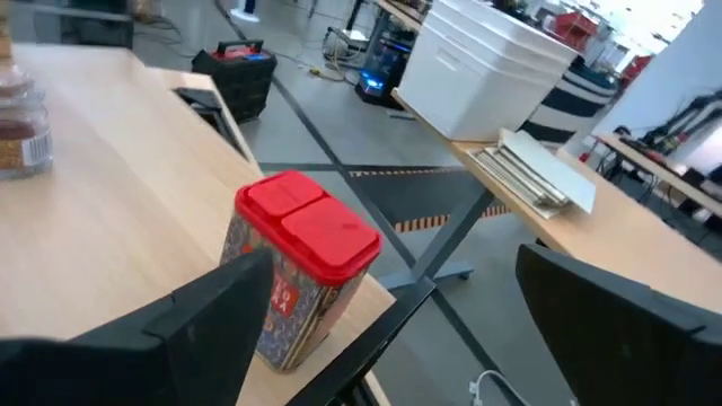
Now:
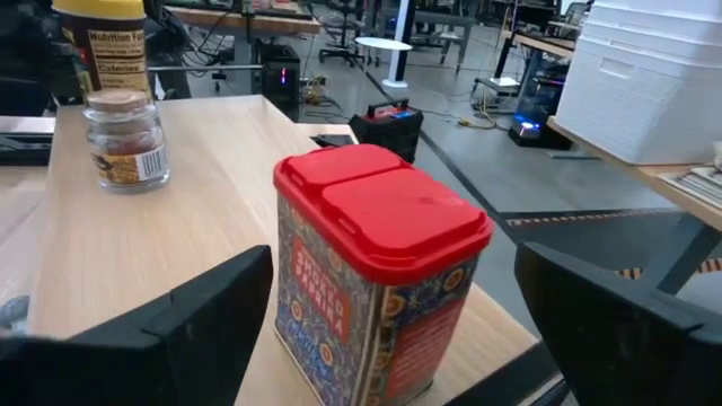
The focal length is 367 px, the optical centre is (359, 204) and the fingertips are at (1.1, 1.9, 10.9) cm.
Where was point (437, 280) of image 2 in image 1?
[353, 277]
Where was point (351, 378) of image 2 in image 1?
[291, 338]
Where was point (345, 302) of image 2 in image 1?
[293, 293]
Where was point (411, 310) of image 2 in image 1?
[338, 297]
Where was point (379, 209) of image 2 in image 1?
[321, 237]
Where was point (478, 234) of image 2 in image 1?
[377, 248]
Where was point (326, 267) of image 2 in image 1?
[279, 271]
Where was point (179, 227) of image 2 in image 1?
[88, 216]
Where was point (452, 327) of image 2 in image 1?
[350, 299]
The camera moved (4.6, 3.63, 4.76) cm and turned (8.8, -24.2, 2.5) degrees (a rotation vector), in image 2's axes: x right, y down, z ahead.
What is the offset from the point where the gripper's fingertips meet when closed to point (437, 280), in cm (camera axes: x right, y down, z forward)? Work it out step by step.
In image 1: (353, 277)
Lens distortion: small
With the camera's turn undone = (353, 277) rotated by (-8.8, 24.2, -2.5) degrees = (526, 345)
Parallax in x = 526 − 437 = 89 px
Pixels from centre = 526 − 359 = 167 px
Depth = (focal length × move right − pixels from centre × move ahead) ÷ parallax = (367 × 4.6 − 167 × 4.76) ÷ 89 = (1688.2 − 794.92) ÷ 89 = 893.28 ÷ 89 = 10.0 cm
Right of the camera = (x − centre x) × depth ÷ focal length = (437 − 359) × 10.0 ÷ 367 = 2.1 cm
Down from the camera = (y − centre y) × depth ÷ focal length = (280 − 204) × 10.0 ÷ 367 = 2.1 cm
From the fingertips = (right, down, depth) − fingertips = (2.1, 2.1, 10.0) − (1.1, 1.9, 10.9) = (1.0, 0.2, -0.9) cm
Between the fingers? yes
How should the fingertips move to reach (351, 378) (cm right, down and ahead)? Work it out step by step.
In image 1: (291, 338)
Lens distortion: small
With the camera's turn undone = (291, 338) rotated by (-8.8, 24.2, -2.5) degrees = (457, 409)
Parallax in x = 457 − 351 = 106 px
Pixels from centre = 457 − 359 = 98 px
Depth = (focal length × move right − pixels from centre × move ahead) ÷ parallax = (367 × 4.6 − 98 × 4.76) ÷ 106 = (1688.2 − 466.48) ÷ 106 = 1221.72 ÷ 106 = 11.5 cm
Right of the camera = (x − centre x) × depth ÷ focal length = (351 − 359) × 11.5 ÷ 367 = -0.3 cm
Down from the camera = (y − centre y) × depth ÷ focal length = (378 − 204) × 11.5 ÷ 367 = 5.5 cm
From the fingertips = (right, down, depth) − fingertips = (-0.3, 5.5, 11.5) − (1.1, 1.9, 10.9) = (-1.4, 3.6, 0.6) cm
Between the fingers? no
